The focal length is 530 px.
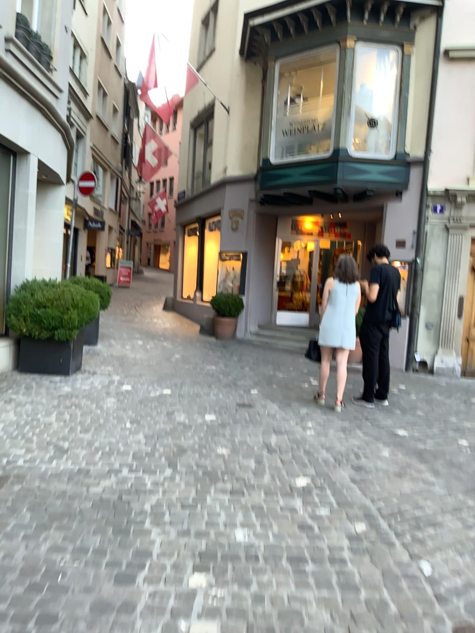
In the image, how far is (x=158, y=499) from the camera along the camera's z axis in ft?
10.1

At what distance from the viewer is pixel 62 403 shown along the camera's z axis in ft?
15.8

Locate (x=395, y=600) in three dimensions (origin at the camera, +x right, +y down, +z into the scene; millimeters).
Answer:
(674, 1234, 2246)

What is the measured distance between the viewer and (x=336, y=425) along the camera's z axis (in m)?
4.95

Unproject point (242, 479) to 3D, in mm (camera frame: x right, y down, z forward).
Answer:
(39, 1116, 3479)

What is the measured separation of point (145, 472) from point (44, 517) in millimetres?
824

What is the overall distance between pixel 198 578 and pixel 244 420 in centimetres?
256

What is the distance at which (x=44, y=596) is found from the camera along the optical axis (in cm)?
211

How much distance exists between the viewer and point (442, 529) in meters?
2.96

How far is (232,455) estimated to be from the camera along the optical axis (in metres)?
3.94

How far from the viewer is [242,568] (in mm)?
2414

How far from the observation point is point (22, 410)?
4.52m

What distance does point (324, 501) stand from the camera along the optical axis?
3.22 meters

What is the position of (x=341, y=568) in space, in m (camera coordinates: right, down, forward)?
(0.49, 1.21, 2.48)

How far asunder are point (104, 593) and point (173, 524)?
66 centimetres
